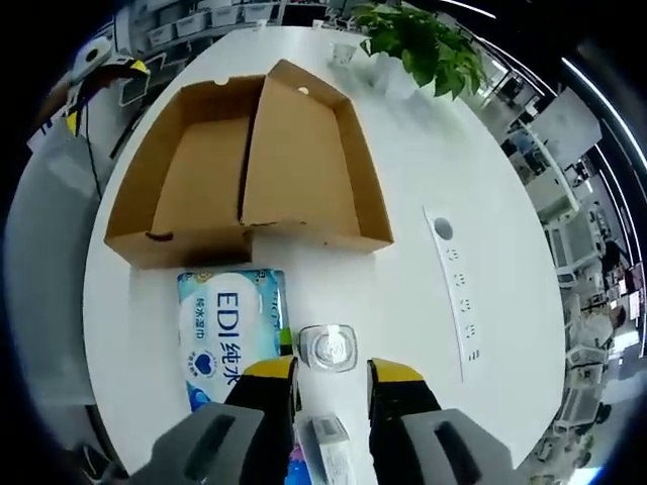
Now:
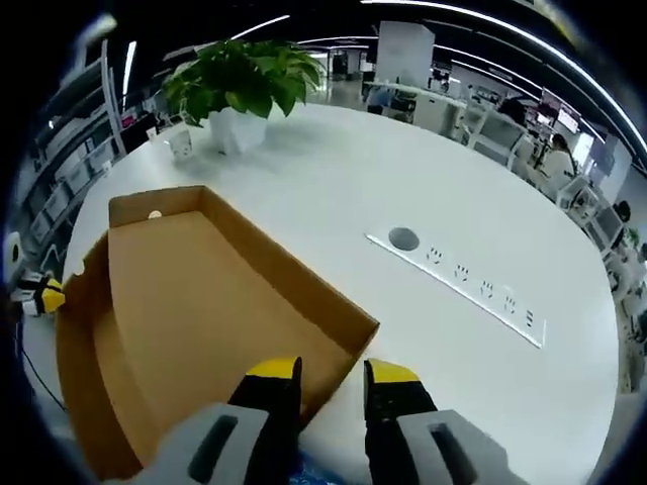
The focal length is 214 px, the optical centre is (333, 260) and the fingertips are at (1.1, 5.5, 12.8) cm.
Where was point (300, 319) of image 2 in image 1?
[353, 211]
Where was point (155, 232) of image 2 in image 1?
[298, 102]
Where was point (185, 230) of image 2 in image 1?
[317, 116]
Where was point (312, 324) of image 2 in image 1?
[356, 217]
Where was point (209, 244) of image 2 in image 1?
[331, 134]
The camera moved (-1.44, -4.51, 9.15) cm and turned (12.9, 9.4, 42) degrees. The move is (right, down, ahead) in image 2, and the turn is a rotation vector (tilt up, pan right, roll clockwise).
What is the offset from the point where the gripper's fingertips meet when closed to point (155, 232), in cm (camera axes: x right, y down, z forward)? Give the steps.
Same point in image 1: (298, 102)
Lens distortion: too large to triangulate
Depth: about 19.8 cm
Right of the camera: about -22.4 cm
Down from the camera: about -3.4 cm
Offset = (right, down, depth) - fingertips = (-22.4, -3.4, 19.8) - (1.1, 5.5, 12.8) = (-23.5, -8.9, 7.0) cm
Between the fingers? no
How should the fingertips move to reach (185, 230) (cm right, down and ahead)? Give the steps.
Same point in image 1: (317, 116)
Lens distortion: too large to triangulate
Depth: about 22.5 cm
Right of the camera: about -18.9 cm
Down from the camera: about -3.8 cm
Offset = (right, down, depth) - fingertips = (-18.9, -3.8, 22.5) - (1.1, 5.5, 12.8) = (-20.0, -9.3, 9.7) cm
Between the fingers? no
